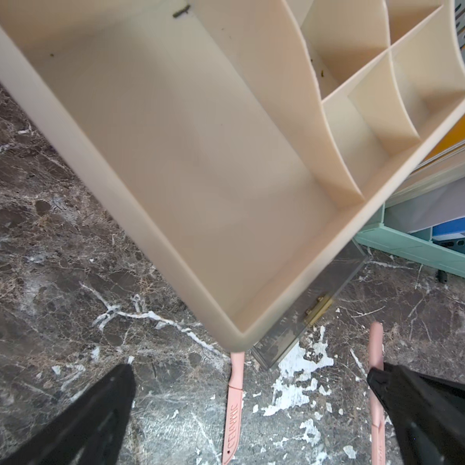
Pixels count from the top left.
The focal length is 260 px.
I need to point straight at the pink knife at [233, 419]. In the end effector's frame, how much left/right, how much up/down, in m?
The alignment correction needed for the pink knife at [233, 419] in the end effector's frame is 0.033 m left and 0.262 m down.
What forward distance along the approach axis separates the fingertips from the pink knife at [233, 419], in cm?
13.3 cm or so.
